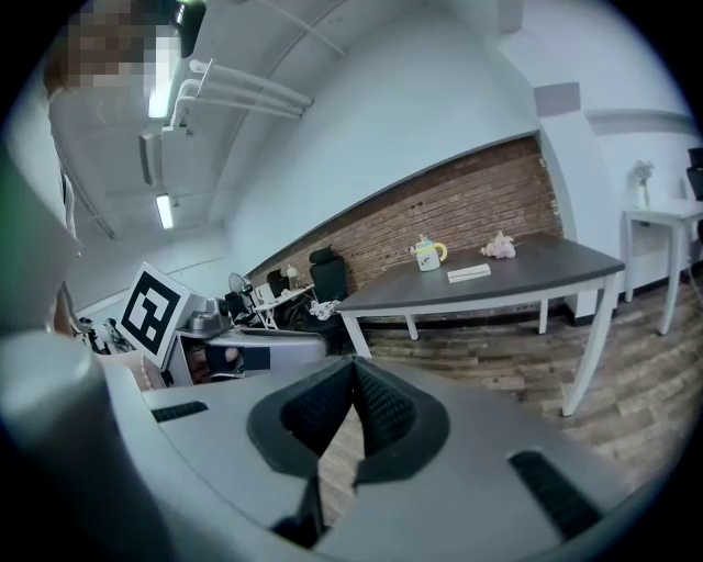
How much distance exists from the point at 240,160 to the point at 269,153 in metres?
0.687

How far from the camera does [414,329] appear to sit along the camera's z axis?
4.769 ft

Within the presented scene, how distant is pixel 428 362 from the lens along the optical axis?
3.733 ft

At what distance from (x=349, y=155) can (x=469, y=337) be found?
6.338 ft

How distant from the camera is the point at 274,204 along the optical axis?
2.221 m

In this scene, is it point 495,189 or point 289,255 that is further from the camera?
point 289,255

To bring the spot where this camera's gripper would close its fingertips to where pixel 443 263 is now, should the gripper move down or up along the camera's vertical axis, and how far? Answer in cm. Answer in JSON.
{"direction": "up", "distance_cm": 13.0}

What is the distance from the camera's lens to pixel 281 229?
227.9 cm

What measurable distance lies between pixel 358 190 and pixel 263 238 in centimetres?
208.8

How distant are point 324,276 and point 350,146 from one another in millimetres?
1376

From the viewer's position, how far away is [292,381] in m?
0.066

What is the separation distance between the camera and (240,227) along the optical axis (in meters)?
3.184

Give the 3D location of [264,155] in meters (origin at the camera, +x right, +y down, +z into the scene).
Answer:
(-1.348, -1.848, 2.005)

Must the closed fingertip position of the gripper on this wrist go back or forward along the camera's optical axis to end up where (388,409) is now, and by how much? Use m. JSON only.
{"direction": "back", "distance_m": 0.042}

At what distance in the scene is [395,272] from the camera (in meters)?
1.139

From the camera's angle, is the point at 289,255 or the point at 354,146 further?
the point at 289,255

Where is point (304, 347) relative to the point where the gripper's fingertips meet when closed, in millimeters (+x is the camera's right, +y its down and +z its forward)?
(-34, 7, 25)

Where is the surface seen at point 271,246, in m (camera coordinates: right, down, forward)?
(-1.357, -0.510, 2.587)

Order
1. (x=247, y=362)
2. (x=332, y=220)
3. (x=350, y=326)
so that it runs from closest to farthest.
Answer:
(x=247, y=362) < (x=350, y=326) < (x=332, y=220)

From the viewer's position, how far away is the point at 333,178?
152.4cm

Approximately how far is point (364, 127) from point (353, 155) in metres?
0.269

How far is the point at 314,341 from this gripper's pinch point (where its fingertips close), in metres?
0.042

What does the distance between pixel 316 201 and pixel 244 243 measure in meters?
2.525

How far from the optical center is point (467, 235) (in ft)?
3.725

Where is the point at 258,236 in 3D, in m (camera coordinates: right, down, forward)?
(-1.739, -0.744, 2.774)

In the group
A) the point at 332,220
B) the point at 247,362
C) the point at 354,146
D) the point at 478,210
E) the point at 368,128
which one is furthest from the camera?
the point at 332,220
